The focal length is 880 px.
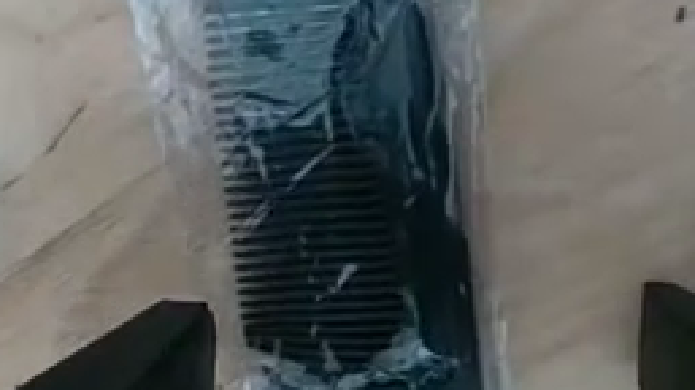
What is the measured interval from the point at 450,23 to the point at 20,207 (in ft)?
0.192

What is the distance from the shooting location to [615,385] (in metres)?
0.102

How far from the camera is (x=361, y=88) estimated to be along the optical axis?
9.9 centimetres

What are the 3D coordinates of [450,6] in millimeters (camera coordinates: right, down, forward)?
(11, -20, 93)

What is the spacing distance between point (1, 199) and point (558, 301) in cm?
6.9

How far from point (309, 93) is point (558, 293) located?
0.036m

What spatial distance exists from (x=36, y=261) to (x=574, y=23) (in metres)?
0.072

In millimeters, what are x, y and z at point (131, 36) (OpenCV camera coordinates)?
(-25, -18, 101)

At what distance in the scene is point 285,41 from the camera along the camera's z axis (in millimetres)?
99

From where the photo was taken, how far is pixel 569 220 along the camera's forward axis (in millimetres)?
97

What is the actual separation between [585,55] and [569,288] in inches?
1.05

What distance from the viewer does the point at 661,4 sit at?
87 mm

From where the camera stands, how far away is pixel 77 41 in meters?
0.102

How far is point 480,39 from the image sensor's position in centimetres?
9.3

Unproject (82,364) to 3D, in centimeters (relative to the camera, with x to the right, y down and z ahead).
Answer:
(-2.5, 1.6, 8.2)

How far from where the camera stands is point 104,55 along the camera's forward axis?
0.102 metres

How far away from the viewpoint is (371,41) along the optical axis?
0.097 m

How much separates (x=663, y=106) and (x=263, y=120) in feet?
0.145
